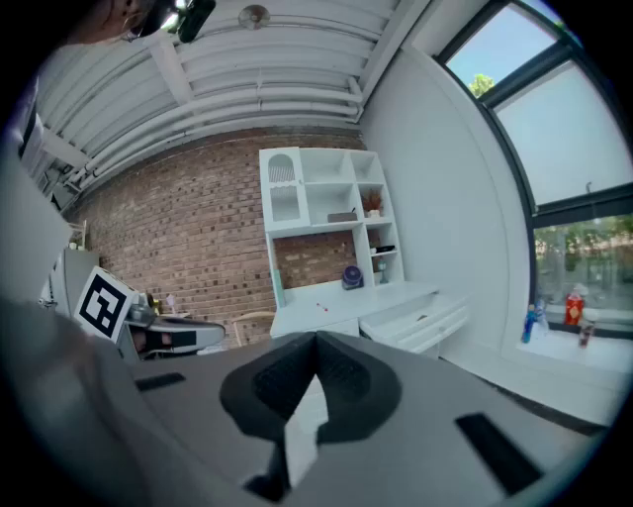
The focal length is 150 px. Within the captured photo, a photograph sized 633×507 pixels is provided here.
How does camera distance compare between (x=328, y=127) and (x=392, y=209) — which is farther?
(x=328, y=127)

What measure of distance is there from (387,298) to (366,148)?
5.212 ft

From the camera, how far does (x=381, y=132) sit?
1.14 meters

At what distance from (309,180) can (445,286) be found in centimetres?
135.7

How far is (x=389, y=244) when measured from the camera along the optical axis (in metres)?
1.21

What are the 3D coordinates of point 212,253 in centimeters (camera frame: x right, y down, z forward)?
(-91.1, -2.1, 113.5)

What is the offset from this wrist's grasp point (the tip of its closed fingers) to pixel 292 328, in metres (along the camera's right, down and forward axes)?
(-0.104, 0.260, 0.504)

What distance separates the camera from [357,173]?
1329mm

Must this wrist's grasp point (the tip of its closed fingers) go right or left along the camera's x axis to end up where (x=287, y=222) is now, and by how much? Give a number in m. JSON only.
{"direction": "left", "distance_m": 0.193}

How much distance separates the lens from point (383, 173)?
1.16 meters

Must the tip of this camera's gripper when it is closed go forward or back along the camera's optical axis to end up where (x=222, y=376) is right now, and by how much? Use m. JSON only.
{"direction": "back", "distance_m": 0.064}

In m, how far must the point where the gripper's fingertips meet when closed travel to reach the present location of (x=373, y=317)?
0.69

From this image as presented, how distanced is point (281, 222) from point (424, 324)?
95.0 cm

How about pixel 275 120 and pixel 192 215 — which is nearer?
pixel 192 215

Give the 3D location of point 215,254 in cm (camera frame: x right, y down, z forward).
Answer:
(-88.3, -1.3, 114.1)

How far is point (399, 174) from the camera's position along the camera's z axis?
1067mm

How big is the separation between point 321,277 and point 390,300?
2.189 feet

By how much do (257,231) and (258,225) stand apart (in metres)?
0.05

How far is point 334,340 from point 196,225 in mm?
1538

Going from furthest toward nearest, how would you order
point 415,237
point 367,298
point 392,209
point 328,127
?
1. point 328,127
2. point 392,209
3. point 415,237
4. point 367,298

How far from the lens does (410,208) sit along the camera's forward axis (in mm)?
1024

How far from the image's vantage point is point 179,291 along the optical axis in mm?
1048

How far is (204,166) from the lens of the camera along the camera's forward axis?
1.14 metres

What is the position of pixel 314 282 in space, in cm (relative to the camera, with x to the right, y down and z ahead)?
(-3.3, 23.2, 130.2)

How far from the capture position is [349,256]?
4.534 feet

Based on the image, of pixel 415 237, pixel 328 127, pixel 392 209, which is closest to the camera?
pixel 415 237
